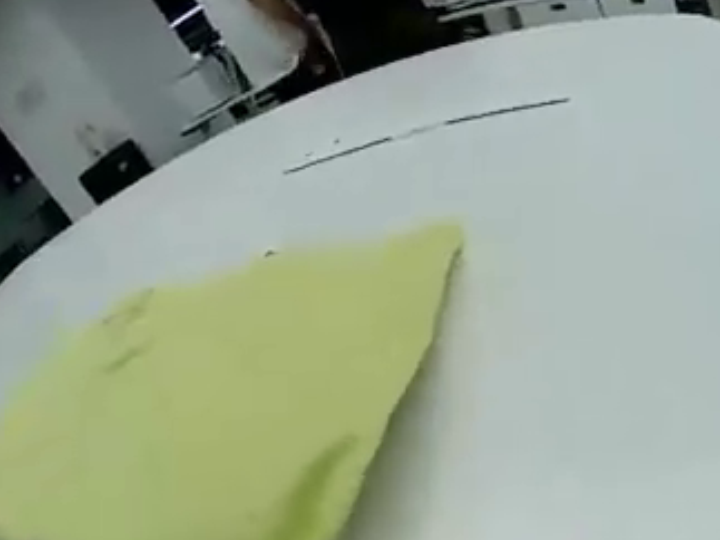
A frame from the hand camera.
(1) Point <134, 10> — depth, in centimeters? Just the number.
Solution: 268.3
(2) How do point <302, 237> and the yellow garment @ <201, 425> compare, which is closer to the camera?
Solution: yellow garment @ <201, 425>
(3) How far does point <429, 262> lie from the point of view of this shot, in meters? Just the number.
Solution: 0.219
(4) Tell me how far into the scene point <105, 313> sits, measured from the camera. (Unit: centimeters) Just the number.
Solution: 38.9
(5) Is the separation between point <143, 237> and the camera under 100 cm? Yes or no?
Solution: Yes
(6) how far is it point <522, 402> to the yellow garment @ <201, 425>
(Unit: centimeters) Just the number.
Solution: 12.3
